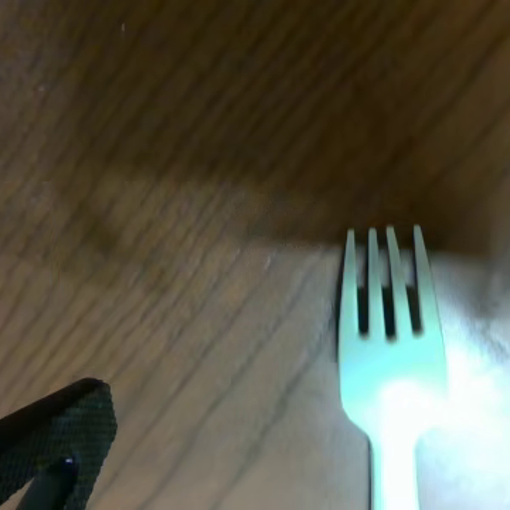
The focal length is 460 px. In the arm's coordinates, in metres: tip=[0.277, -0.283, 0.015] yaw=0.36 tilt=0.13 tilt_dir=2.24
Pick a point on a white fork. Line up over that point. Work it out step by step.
White fork: pixel (393, 367)
Spot straight below the gripper: (321, 356)
Offset right in the image ≈ 0.017 m
Offset up in the image ≈ 0.005 m (measured in the arm's xy plane; from this camera angle, the point appears below the landing spot)
Image right, in the arm's axes = (cos(yaw), sin(yaw)) = (cos(0.36), sin(0.36)) = (0.936, 0.352)
Image up, in the arm's axes = (-sin(yaw), cos(yaw)) = (-0.352, 0.936)
Move = offset right × image right + offset up × image up = 0.017 × (0.936, 0.352) + 0.005 × (-0.352, 0.936) = (0.014, 0.011) m
Target = tip + move = (0.277, -0.283) + (0.014, 0.011) = (0.291, -0.272) m
Length of the move = √(0.014² + 0.011²) = 0.018 m
Lined up already (within 0.02 m)? 0.018 < 0.02, so yes
